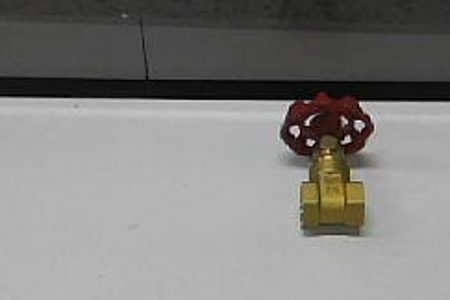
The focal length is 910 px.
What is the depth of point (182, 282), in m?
0.466
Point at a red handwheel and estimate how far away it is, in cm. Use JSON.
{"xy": [332, 115], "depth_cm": 51.0}
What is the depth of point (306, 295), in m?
0.464
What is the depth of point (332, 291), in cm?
46.6
